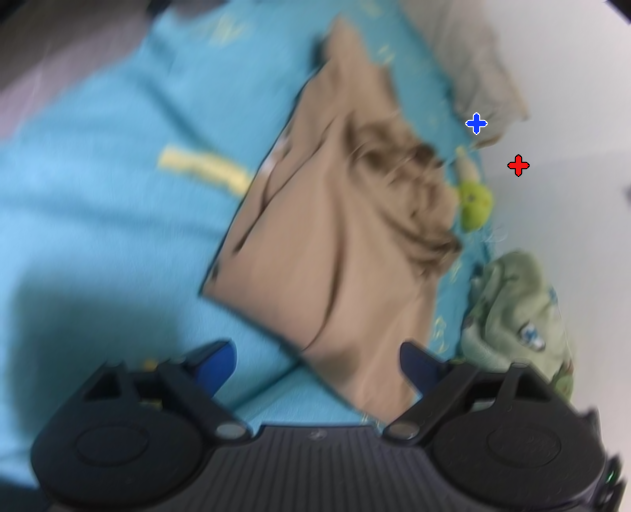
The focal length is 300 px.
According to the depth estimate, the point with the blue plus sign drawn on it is 0.938 m from the camera.
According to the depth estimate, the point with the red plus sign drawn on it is 1.149 m from the camera.
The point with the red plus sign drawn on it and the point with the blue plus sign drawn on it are 0.426 m apart.
